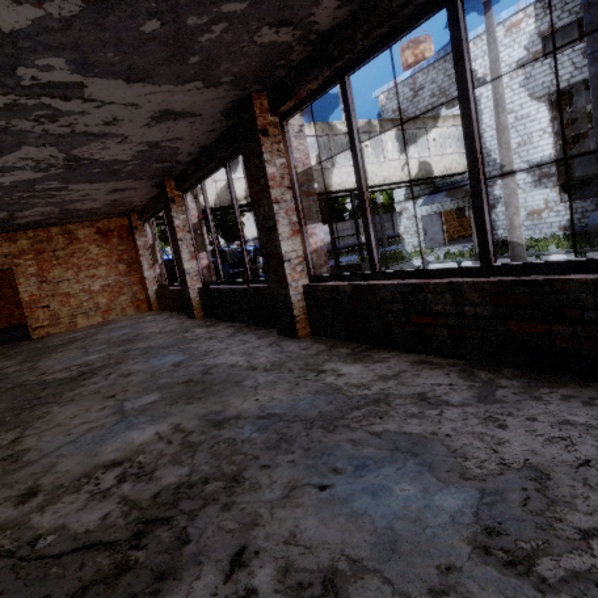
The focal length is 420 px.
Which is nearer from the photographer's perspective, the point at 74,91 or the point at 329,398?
the point at 329,398

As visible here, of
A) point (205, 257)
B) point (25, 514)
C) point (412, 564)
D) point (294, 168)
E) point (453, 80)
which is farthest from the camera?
point (453, 80)

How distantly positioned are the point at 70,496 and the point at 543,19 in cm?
2592

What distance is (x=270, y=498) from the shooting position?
217 cm

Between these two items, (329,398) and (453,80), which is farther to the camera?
(453,80)

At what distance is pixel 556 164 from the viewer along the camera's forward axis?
847 inches

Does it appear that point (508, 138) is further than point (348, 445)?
Yes

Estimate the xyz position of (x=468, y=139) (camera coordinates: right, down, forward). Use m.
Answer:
(1.29, -1.23, 3.39)

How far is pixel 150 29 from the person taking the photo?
3.35 m

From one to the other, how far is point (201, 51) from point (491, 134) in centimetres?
2348

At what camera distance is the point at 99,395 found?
464 centimetres

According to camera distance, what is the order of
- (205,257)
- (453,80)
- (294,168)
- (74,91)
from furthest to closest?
1. (453,80)
2. (205,257)
3. (294,168)
4. (74,91)

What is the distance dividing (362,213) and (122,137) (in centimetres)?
365

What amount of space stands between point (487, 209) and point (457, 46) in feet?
4.05

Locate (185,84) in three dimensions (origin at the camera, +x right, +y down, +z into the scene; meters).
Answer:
(-1.26, -2.36, 4.54)

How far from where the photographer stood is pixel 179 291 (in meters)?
10.9

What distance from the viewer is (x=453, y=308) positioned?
373 cm

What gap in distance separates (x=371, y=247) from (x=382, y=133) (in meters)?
18.8

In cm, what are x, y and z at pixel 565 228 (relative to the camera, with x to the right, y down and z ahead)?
(1276, -338, 2170)

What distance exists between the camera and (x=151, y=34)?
11.3ft

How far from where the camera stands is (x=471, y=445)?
7.89ft

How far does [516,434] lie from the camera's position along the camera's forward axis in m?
2.44

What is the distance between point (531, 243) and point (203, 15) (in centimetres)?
2138
